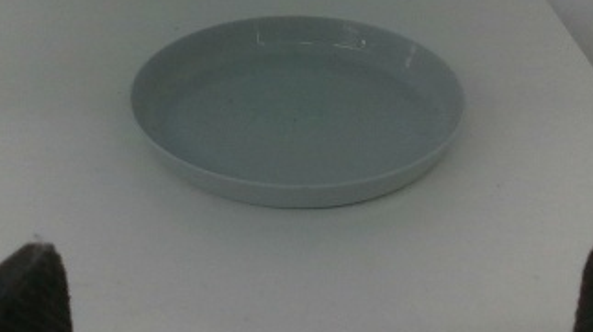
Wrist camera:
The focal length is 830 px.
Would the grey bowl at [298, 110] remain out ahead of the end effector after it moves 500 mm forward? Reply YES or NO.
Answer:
NO
